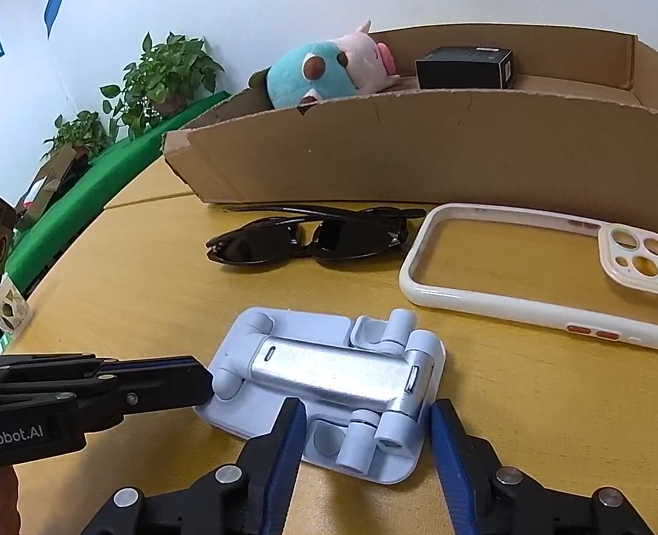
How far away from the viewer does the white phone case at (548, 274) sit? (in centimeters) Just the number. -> 15.0
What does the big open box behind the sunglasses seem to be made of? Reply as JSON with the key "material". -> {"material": "cardboard"}
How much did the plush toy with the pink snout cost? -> The photo doesn't show what the plush toy cost, so I can't tell.
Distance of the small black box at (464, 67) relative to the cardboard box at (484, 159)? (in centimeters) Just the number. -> 24.1
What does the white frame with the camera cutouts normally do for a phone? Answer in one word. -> Protection
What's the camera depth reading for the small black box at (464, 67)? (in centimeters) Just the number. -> 32.9
